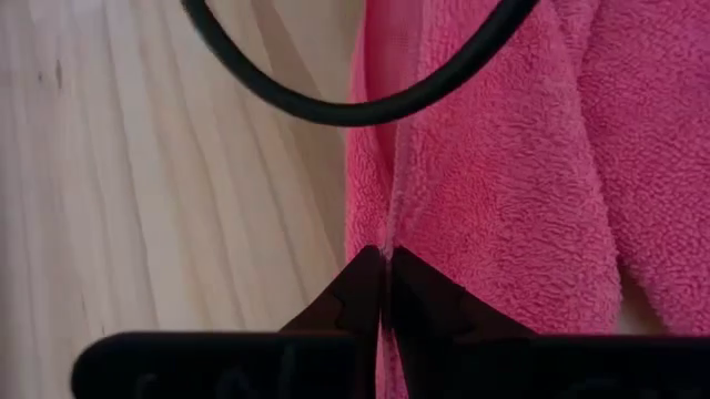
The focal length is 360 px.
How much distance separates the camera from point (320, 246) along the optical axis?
0.188 m

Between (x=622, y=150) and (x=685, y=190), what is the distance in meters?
0.026

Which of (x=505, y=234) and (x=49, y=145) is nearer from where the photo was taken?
(x=505, y=234)

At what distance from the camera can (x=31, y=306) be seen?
0.770 ft

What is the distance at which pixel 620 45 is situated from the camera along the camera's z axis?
5.97 inches

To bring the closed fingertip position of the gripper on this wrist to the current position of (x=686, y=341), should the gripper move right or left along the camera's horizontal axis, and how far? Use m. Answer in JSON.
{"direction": "right", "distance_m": 0.023}

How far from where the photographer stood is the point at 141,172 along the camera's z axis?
0.754ft

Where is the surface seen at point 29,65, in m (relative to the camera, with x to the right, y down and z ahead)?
(-0.257, -0.107, 0.278)

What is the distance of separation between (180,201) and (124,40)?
13.6 centimetres

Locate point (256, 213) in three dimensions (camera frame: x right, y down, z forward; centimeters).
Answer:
(-5.7, 0.6, 20.2)

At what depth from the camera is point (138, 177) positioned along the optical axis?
9.05 inches

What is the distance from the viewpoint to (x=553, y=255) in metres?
0.142

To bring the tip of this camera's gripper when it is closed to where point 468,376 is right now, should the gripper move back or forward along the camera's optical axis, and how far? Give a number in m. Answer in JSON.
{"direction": "back", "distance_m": 0.056}

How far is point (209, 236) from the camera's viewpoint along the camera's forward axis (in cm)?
20.8

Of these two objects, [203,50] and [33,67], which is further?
[33,67]

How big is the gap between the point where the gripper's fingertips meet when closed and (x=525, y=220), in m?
0.071

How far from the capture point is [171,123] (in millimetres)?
230

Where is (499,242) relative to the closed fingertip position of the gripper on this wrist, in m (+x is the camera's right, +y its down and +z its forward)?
(0.048, -0.003, 0.038)

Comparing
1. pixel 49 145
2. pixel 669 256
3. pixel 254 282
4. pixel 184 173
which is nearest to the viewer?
pixel 669 256

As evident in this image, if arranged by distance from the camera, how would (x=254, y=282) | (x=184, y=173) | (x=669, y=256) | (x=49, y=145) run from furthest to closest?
(x=49, y=145) → (x=184, y=173) → (x=254, y=282) → (x=669, y=256)

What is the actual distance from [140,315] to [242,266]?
0.240 ft

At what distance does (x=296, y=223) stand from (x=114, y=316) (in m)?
0.130

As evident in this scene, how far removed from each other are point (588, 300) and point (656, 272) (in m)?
0.028

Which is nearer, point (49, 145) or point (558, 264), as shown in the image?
point (558, 264)

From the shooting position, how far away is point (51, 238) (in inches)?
9.48

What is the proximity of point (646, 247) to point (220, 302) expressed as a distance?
0.201 meters

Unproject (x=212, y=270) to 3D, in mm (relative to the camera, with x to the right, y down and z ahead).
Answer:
(-82, 39, 203)
